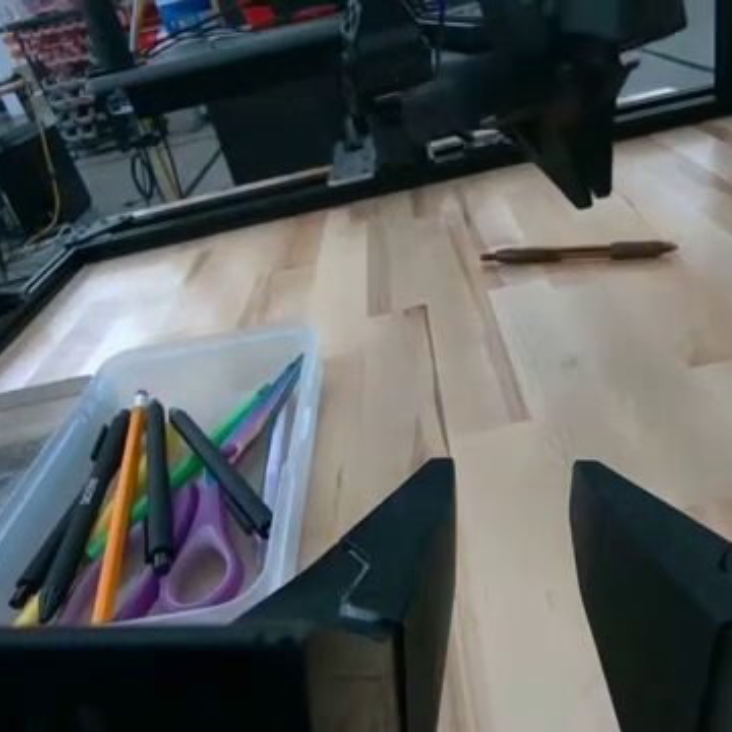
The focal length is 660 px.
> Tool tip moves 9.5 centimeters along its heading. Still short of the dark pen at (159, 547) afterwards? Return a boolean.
true
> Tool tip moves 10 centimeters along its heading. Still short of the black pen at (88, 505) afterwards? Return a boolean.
true
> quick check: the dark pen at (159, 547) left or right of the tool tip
left
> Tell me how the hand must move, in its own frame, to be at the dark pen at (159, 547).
left: 5.3 inches, down: 4.3 inches, forward: 5.5 inches
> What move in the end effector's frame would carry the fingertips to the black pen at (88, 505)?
left: 7.3 inches, down: 4.4 inches, forward: 7.0 inches
